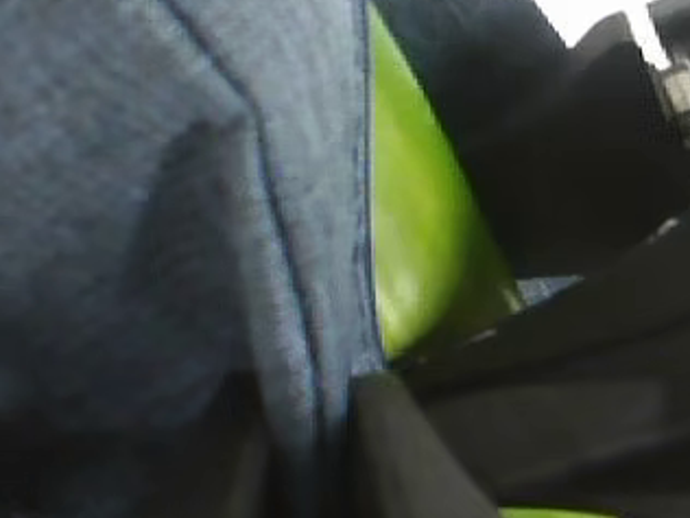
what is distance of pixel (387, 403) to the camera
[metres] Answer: 0.112 m.
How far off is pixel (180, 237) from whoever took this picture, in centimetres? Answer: 10.8 cm.
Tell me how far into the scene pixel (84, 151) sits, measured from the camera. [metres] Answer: 0.102 m.
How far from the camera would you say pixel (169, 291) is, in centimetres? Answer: 11.3 cm.
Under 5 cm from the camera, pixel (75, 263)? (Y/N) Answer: N.
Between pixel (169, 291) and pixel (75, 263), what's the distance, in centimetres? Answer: 1.0 cm.
